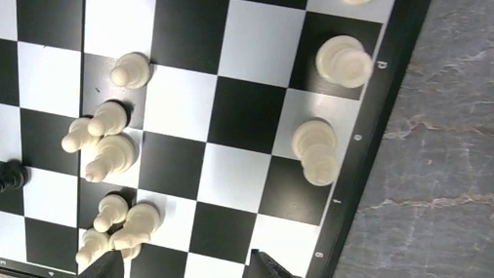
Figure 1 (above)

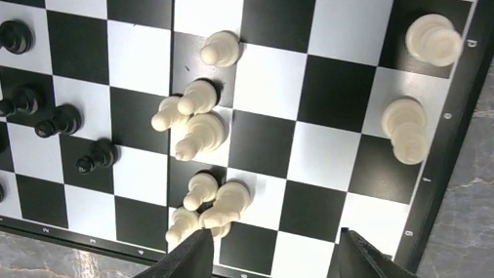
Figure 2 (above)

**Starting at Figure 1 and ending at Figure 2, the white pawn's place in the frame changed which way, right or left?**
right

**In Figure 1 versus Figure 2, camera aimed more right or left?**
right

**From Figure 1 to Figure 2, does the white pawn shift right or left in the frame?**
right

